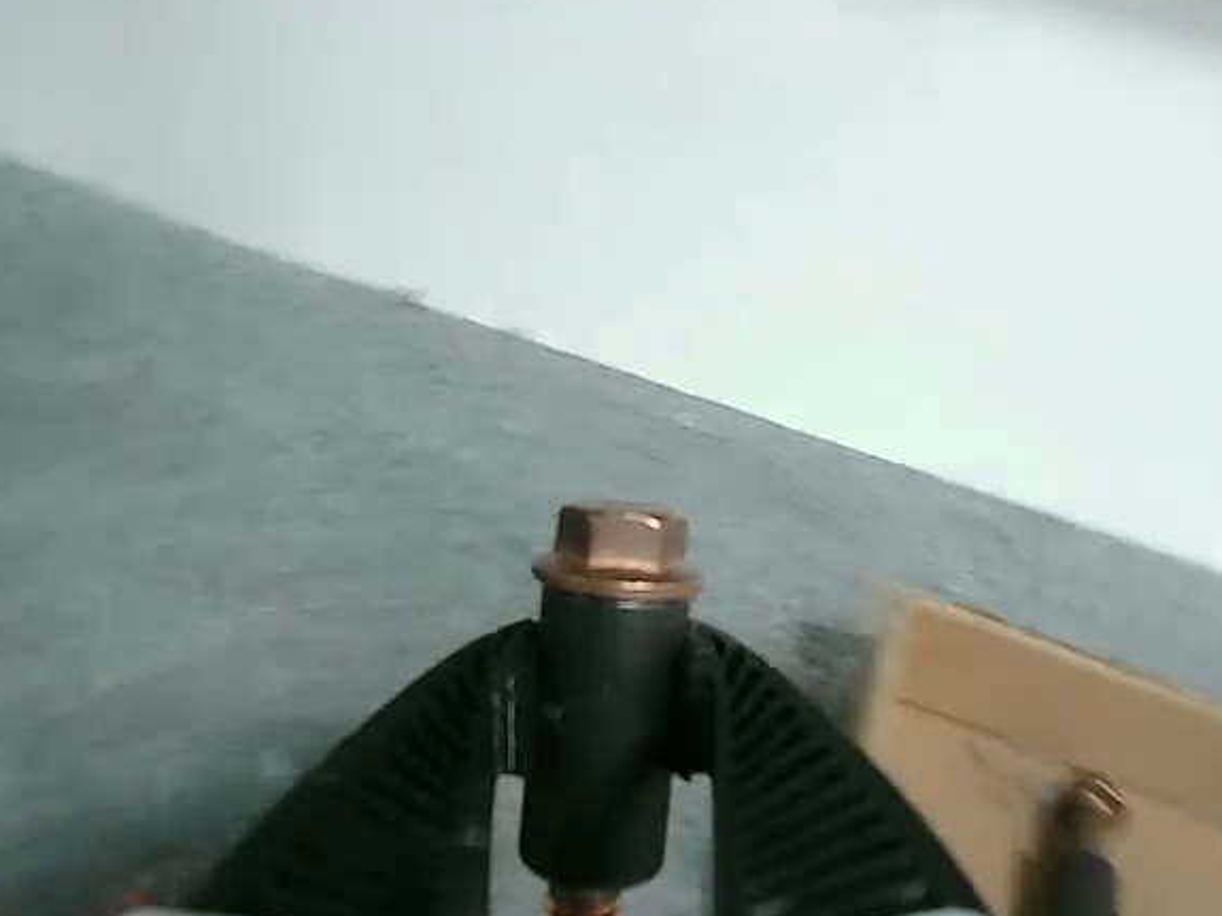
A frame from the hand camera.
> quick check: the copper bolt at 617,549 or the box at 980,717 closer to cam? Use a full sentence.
Of the copper bolt at 617,549 and the box at 980,717, the one in front from the camera's view is the copper bolt.
